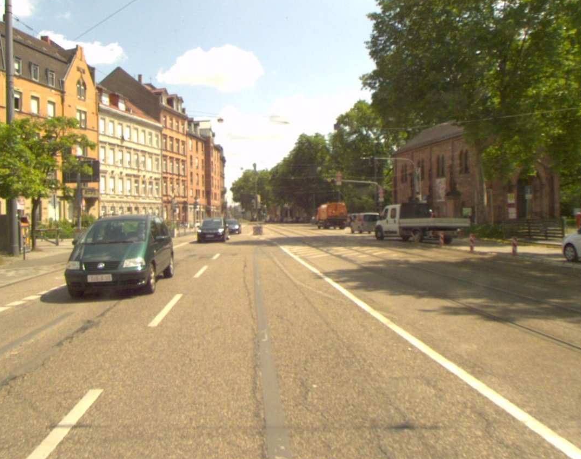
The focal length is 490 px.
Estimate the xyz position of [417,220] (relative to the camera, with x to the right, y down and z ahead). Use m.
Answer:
(6.97, -0.52, 29.35)

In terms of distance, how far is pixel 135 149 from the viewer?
6223 cm

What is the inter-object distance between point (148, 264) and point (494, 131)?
2598 cm

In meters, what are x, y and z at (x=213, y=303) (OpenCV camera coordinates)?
(-1.57, 1.44, 9.62)

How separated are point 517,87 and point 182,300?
2678cm

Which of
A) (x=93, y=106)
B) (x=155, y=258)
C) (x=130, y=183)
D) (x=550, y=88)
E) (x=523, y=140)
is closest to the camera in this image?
(x=155, y=258)

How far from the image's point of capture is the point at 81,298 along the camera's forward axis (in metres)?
9.93

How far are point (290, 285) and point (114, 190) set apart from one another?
5111 centimetres

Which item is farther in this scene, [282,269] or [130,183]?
[130,183]

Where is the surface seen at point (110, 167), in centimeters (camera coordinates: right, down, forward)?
(-2180, -749, 5678)

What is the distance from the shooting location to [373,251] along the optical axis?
2362 cm

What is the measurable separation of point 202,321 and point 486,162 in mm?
38154

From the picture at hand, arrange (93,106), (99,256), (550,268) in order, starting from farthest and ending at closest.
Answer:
1. (93,106)
2. (550,268)
3. (99,256)

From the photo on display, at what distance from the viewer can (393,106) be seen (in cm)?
3300

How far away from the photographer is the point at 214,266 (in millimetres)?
16434

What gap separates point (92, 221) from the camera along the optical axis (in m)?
41.0

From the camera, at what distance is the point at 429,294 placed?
35.6 feet

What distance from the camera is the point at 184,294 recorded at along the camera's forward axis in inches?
430

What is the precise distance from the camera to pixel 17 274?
51.0 ft

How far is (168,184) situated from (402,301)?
215 ft

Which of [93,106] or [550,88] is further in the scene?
[93,106]

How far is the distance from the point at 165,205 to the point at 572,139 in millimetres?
50876

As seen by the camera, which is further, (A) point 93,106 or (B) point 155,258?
(A) point 93,106
